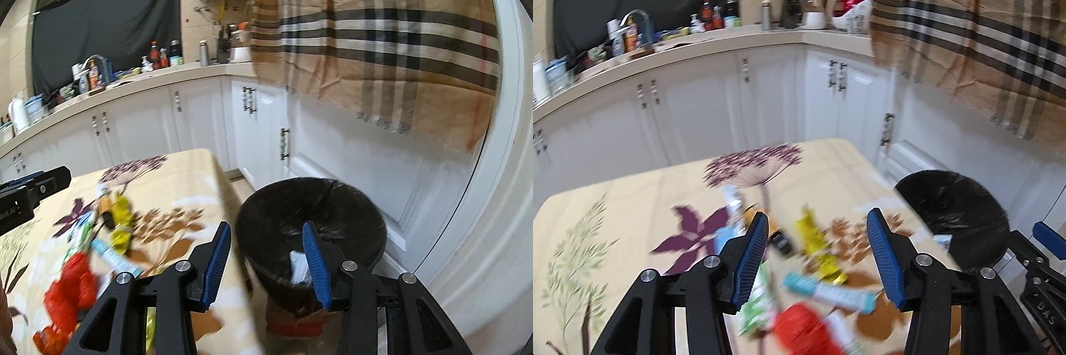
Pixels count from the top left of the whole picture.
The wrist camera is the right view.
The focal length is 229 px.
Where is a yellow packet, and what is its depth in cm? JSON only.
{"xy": [814, 237], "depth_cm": 22.9}
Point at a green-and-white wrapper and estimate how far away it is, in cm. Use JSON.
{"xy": [754, 309], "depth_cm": 15.8}
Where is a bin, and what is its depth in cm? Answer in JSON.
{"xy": [956, 212], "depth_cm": 47.4}
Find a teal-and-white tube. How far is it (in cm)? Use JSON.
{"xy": [829, 287], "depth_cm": 19.1}
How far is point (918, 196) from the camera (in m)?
0.484
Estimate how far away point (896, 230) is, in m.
0.257
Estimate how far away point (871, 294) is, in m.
0.191
